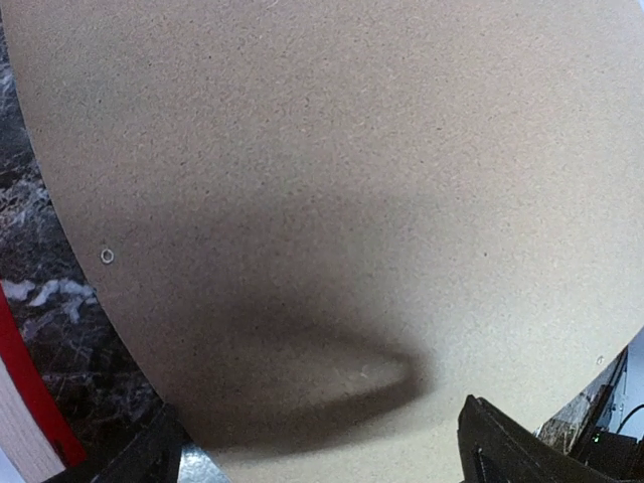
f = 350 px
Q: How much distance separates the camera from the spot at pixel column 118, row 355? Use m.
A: ~0.089 m
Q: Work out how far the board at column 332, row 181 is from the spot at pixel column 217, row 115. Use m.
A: ~0.036 m
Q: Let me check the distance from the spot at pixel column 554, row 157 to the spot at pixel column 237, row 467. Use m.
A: ~0.163 m
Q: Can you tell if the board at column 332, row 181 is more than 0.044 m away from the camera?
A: yes
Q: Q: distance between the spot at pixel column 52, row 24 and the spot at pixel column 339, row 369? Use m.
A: ~0.143 m
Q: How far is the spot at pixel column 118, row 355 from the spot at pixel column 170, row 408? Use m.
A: ~0.022 m
